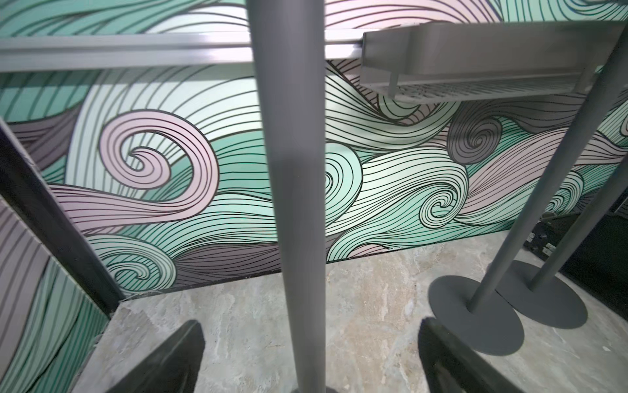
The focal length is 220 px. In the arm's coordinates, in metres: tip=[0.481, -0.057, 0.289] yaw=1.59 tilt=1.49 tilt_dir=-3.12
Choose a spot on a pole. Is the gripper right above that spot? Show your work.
Pole: at (299, 171)
Where the gripper would land: below the picture
Offset right in the picture ≈ -0.001 m
Offset up in the picture ≈ 0.008 m
Picture right, in the arm's axes = (cos(yaw), sin(yaw)) = (cos(1.59), sin(1.59)) = (-0.019, 1.000)
Picture up, in the arm's axes = (-sin(yaw), cos(yaw)) = (-1.000, -0.019)
Move = offset right · picture right + offset up · picture up = -0.001 · (-0.019, 1.000) + 0.008 · (-1.000, -0.019) = (-0.008, -0.001) m
Goal = tip + move = (0.481, -0.057) + (-0.008, -0.001) = (0.473, -0.058) m
Length of the move = √((-0.008)² + (-0.001)²) = 0.008 m
Lined up (within 0.02 m)? 0.008 < 0.02, so yes
